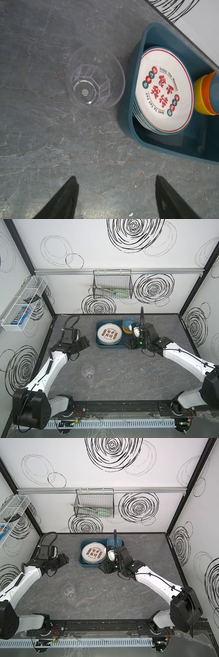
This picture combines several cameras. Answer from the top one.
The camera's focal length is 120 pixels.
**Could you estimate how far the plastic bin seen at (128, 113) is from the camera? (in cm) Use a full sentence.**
In camera coordinates, the plastic bin seen at (128, 113) has a depth of 20.4cm.

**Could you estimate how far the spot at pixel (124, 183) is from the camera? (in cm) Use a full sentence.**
In camera coordinates, the spot at pixel (124, 183) has a depth of 26.6cm.

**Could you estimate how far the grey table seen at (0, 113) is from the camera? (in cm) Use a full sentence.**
In camera coordinates, the grey table seen at (0, 113) has a depth of 19.7cm.

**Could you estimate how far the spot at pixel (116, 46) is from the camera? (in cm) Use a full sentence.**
In camera coordinates, the spot at pixel (116, 46) has a depth of 29.5cm.

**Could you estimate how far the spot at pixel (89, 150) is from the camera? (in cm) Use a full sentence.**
In camera coordinates, the spot at pixel (89, 150) has a depth of 24.4cm.

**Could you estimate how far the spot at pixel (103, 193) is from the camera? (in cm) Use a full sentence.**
In camera coordinates, the spot at pixel (103, 193) has a depth of 24.5cm.

